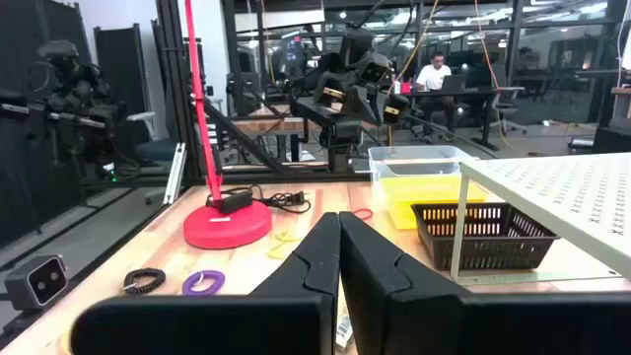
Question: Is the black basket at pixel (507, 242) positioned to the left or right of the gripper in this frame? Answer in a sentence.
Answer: Measured against the claw, the black basket at pixel (507, 242) lies right.

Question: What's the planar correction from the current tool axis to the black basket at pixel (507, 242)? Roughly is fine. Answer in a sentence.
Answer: In gripper coordinates, pointing the fingers straight at the black basket at pixel (507, 242) calls for a shift of 9 in right and 6 in down.

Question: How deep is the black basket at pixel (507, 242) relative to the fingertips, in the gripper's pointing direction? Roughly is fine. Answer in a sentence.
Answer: The gripper's remaining advance to be level with the black basket at pixel (507, 242) is 9 in.

